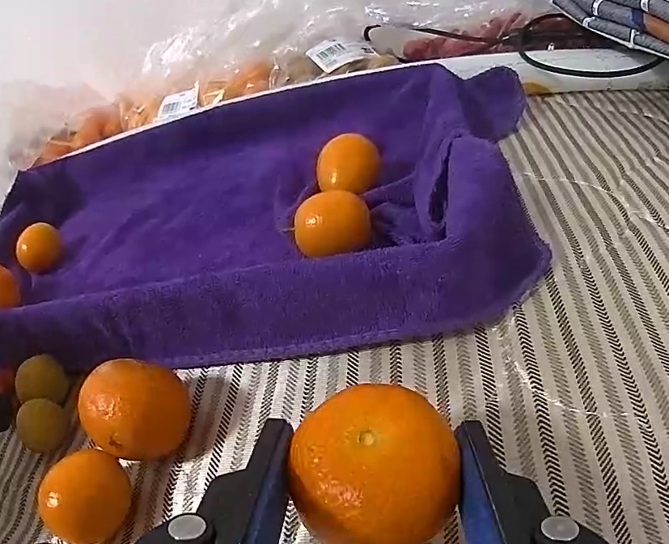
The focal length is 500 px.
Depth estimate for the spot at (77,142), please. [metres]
approx. 0.459 m

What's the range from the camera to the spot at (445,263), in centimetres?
approx. 15.8 cm

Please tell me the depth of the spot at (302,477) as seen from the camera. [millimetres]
approx. 98 mm

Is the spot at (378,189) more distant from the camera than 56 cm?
nope

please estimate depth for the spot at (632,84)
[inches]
approx. 11.5 in

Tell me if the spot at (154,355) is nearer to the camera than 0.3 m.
yep

